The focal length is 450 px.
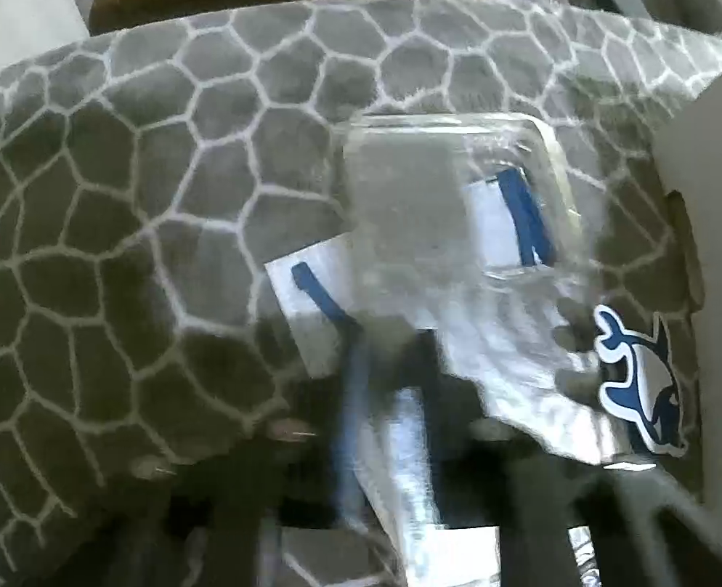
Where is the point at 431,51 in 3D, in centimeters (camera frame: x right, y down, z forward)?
(2.8, -9.7, 16.1)

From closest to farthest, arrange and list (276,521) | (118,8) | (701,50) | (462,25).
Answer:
(276,521) < (462,25) < (701,50) < (118,8)

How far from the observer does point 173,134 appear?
14.5 cm

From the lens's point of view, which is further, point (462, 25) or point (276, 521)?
point (462, 25)

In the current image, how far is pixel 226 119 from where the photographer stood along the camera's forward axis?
14.8cm

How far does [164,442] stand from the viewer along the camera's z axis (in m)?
0.125

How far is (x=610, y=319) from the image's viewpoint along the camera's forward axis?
0.469 ft

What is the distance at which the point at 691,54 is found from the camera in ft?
0.606

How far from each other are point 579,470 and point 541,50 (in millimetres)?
176

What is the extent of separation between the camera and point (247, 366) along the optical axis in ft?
0.432

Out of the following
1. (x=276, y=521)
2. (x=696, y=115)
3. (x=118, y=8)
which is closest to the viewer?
(x=276, y=521)

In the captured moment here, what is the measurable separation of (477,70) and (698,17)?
0.535m

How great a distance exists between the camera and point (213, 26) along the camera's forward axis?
0.156 metres

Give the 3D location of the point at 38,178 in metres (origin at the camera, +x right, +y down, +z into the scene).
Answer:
(-0.127, -0.039, 0.138)

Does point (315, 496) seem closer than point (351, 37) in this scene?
Yes

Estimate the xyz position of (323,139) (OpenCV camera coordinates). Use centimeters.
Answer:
(-1.3, -5.3, 14.9)

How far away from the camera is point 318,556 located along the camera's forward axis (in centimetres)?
12.0

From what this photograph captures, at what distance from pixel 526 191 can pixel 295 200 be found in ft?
0.269

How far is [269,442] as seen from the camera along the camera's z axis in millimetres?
85

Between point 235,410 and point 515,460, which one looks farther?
point 235,410

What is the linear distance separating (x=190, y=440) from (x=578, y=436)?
0.123m

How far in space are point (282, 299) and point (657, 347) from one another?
0.136 metres

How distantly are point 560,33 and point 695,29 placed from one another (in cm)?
47.3
